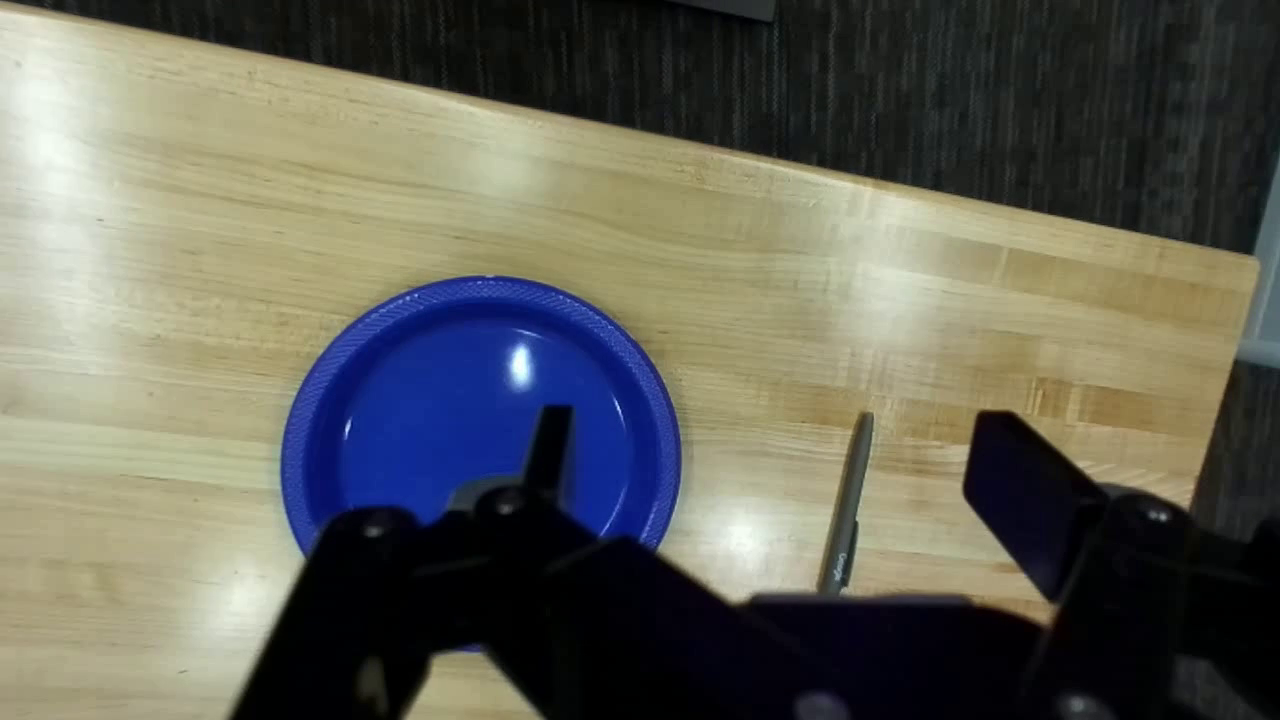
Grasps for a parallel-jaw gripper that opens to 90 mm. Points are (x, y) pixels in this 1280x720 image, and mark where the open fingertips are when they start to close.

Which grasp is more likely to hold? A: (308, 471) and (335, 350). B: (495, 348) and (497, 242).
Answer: B

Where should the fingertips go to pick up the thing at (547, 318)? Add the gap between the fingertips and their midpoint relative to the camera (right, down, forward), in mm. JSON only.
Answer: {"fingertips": [[495, 334], [498, 256]], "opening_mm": 45, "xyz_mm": [-82, -37, 419]}

